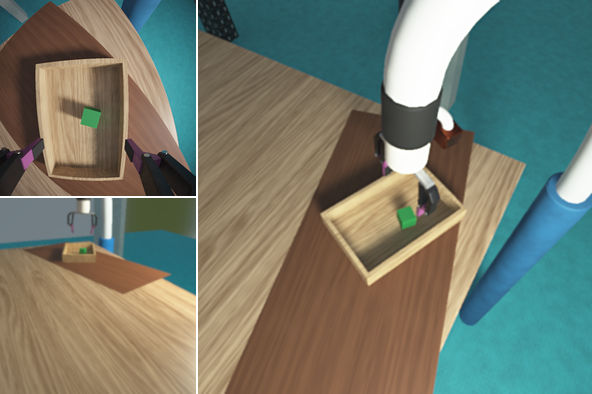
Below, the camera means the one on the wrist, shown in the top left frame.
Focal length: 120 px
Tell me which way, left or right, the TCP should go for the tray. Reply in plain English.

I'm going with left.

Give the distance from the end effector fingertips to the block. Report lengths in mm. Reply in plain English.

The fingertips are 73mm from the block.

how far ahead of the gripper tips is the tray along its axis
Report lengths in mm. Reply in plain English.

Estimated 101mm.

